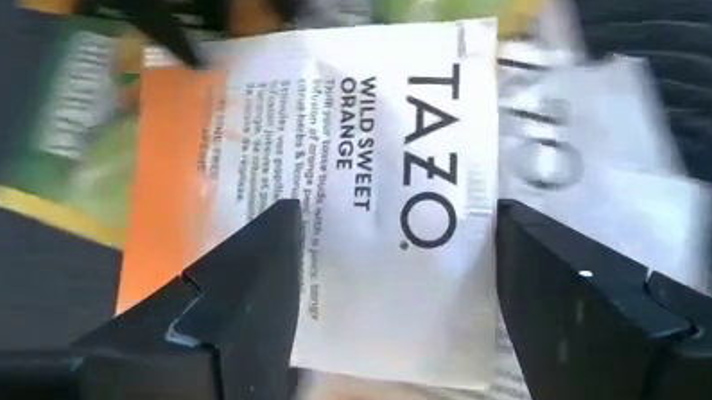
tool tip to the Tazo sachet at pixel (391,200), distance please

0.7 cm

